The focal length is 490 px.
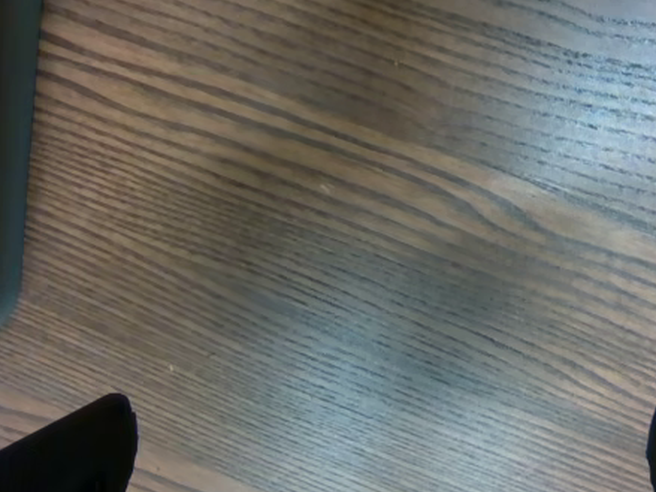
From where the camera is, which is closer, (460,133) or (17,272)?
(460,133)

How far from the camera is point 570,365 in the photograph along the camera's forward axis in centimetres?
16.7

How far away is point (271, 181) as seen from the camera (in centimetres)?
17.7

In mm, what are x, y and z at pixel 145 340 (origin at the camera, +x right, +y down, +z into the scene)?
(-75, 39, 211)

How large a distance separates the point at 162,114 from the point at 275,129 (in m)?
0.043

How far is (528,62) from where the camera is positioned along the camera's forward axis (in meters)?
0.145

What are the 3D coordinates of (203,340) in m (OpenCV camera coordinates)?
(-0.050, 0.038, 0.204)

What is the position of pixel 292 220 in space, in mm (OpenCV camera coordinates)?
(-12, -9, 179)

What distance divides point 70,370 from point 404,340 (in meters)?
0.149

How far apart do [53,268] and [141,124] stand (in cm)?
7.5

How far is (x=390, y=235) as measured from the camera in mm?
171

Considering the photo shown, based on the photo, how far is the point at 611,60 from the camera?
5.45 inches

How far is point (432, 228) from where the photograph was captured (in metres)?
0.167

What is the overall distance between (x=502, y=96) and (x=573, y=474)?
0.479 ft

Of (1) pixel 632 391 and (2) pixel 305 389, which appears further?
(2) pixel 305 389

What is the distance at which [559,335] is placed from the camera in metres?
0.165

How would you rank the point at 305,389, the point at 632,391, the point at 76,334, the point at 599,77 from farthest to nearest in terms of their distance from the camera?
1. the point at 76,334
2. the point at 305,389
3. the point at 632,391
4. the point at 599,77

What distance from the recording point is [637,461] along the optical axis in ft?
0.558

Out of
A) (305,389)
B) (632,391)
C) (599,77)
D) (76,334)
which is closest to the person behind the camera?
(599,77)

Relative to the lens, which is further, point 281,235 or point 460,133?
point 281,235

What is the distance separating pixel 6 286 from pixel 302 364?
12.4 cm

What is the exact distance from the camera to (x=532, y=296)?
0.164 metres

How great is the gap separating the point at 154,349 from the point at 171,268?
0.125 feet
